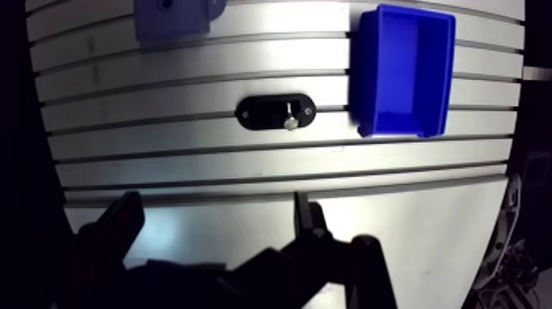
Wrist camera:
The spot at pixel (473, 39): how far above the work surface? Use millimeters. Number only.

0

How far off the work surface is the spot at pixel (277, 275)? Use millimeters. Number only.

337

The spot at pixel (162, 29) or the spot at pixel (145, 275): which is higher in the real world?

spot at pixel (145, 275)

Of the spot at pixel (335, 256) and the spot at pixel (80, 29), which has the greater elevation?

spot at pixel (335, 256)

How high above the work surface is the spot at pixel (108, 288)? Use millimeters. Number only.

345

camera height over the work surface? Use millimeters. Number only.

412

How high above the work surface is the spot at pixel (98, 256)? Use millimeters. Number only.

328

